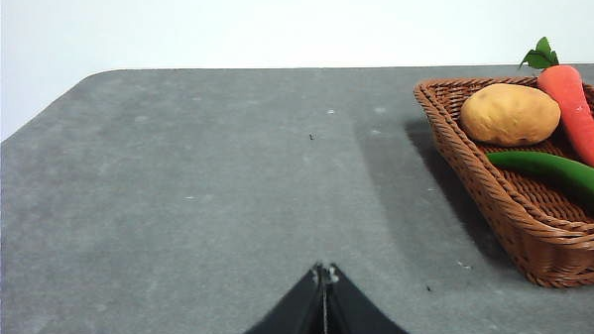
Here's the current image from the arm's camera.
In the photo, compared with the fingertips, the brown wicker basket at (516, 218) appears higher.
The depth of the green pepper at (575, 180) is 36 cm.
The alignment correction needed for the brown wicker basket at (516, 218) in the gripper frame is 12 cm right and 4 cm down.
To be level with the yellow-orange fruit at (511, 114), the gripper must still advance 31 cm.
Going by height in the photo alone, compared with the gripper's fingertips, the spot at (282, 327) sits lower.
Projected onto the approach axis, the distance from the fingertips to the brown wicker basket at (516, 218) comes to 14 cm.
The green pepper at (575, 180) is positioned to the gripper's right.
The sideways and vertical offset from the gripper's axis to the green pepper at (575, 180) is 20 cm right and 5 cm down.
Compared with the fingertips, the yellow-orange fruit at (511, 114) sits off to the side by 18 cm right.
